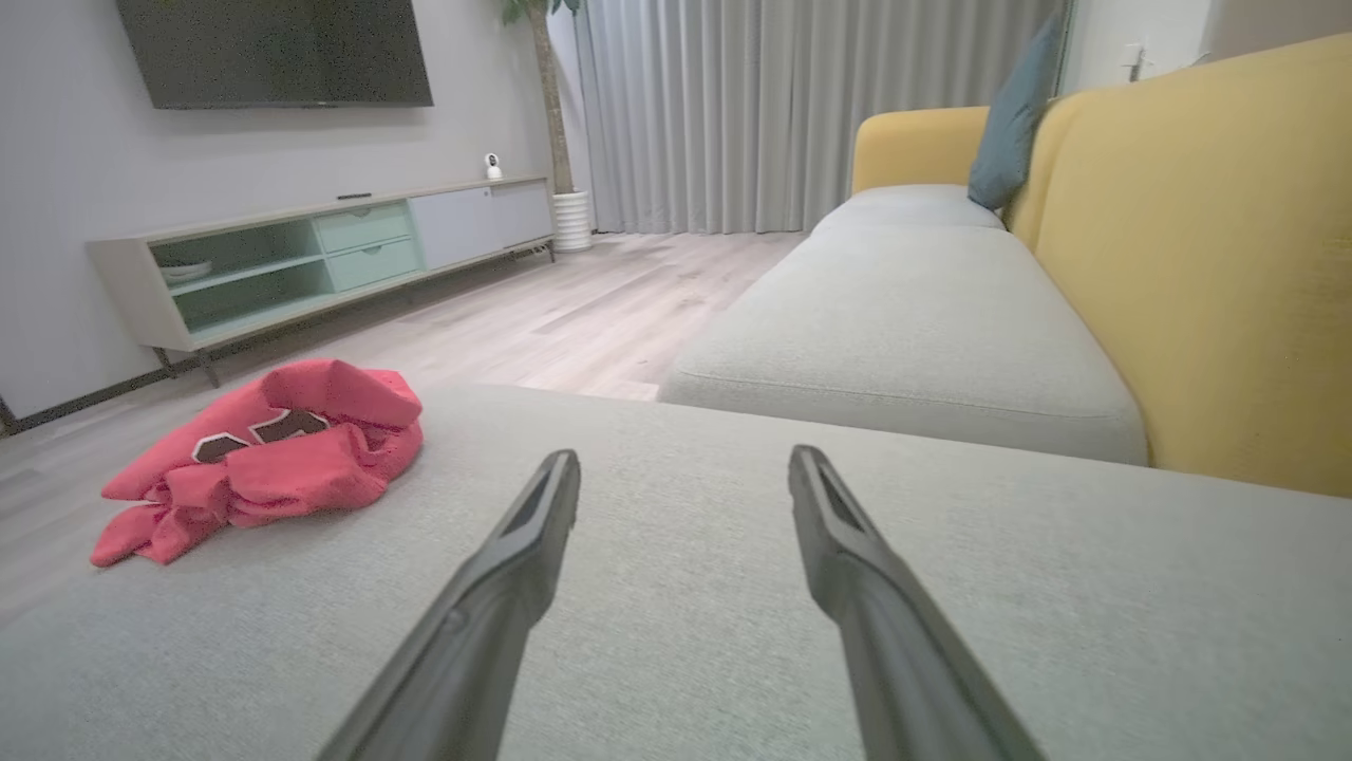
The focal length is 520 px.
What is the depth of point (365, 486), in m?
0.38
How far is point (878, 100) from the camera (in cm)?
312.5
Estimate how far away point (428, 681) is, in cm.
6.0
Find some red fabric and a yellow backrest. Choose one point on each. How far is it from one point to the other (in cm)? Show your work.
Red fabric: pixel (298, 447), depth ≈ 36.3 cm
Yellow backrest: pixel (1189, 244), depth ≈ 52.2 cm
Offset across the image ≈ 83.2 cm
Depth offset = 52.2 − 36.3 = 15.9 cm
Straight-line distance = √(offset across the image² + depth offset²) = √(83.2² + 15.9²) = 84.7 cm
